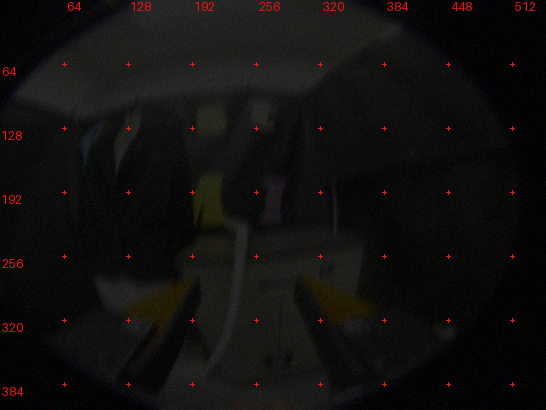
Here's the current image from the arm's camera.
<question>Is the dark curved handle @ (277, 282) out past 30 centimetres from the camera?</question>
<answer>yes</answer>
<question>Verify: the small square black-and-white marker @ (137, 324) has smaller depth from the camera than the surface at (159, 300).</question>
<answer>yes</answer>
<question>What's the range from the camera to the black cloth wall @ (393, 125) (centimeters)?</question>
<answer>approx. 53.7 centimetres</answer>
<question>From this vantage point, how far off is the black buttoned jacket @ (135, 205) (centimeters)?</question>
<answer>approx. 44.0 centimetres</answer>
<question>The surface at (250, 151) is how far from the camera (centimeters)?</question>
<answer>approx. 102.0 centimetres</answer>
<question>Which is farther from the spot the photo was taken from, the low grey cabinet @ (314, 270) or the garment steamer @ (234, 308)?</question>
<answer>the low grey cabinet</answer>
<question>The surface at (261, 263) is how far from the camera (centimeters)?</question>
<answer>approx. 43.6 centimetres</answer>
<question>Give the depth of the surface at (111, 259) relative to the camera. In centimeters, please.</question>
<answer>approx. 38.1 centimetres</answer>
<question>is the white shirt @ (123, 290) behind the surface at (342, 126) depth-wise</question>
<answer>no</answer>
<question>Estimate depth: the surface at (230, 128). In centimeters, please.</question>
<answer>approx. 101.2 centimetres</answer>
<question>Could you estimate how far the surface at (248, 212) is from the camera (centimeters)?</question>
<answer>approx. 103.7 centimetres</answer>
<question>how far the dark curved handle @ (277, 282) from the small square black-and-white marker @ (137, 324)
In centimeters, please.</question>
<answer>approx. 43.3 centimetres</answer>
